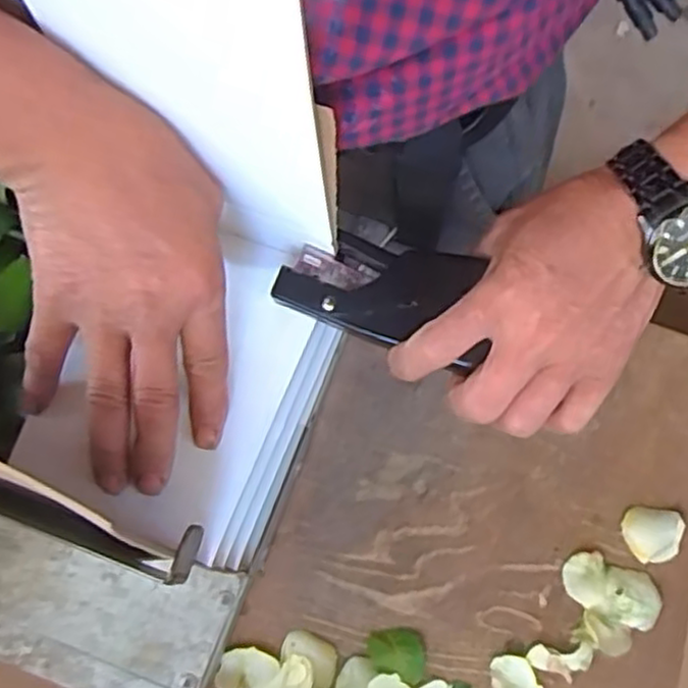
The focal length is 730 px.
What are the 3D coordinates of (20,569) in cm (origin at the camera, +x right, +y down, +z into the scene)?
(-20.6, 14.4, 46.2)

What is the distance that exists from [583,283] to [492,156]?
0.13 m

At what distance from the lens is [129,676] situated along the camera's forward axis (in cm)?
44.3

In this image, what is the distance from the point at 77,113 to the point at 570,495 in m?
0.37

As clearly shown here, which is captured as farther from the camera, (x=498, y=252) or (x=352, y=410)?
(x=352, y=410)

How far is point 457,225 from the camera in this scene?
0.46m

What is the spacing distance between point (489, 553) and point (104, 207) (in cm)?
32.2

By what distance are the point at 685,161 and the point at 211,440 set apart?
0.848ft

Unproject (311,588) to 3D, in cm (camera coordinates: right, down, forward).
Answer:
(-2.1, 16.3, 47.7)

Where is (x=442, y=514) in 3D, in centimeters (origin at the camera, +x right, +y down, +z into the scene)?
(6.7, 11.5, 48.6)

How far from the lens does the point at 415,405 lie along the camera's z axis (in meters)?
0.51

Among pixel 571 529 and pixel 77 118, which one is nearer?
pixel 77 118

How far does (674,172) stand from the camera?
1.068 feet

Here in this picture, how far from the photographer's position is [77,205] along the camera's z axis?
0.31 m

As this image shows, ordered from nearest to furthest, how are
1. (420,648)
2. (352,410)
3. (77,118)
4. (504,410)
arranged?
(77,118) → (504,410) → (420,648) → (352,410)

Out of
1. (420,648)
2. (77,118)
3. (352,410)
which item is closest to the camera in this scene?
(77,118)

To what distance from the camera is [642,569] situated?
0.46 m

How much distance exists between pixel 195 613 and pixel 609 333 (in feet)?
0.98

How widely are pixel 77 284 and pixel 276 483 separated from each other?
0.20 m

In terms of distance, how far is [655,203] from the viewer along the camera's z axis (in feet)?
1.07

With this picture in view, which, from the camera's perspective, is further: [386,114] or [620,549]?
[620,549]

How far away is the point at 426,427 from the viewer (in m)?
0.50

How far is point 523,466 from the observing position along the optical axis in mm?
494
